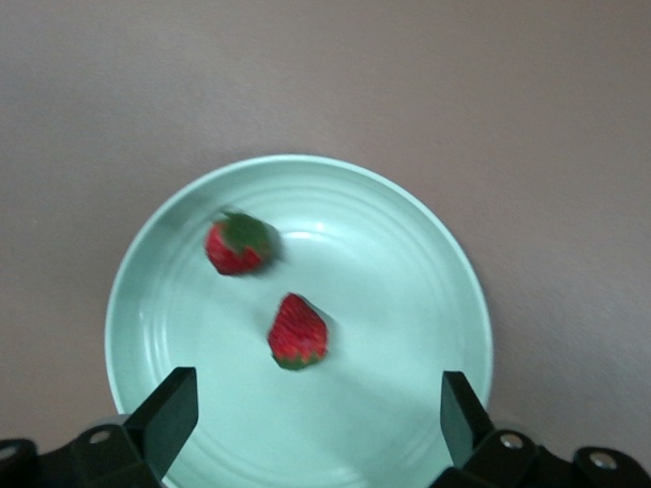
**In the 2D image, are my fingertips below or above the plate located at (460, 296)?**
Below.

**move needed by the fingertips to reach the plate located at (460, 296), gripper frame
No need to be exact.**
68 millimetres right, then 28 millimetres up, then 46 millimetres forward.

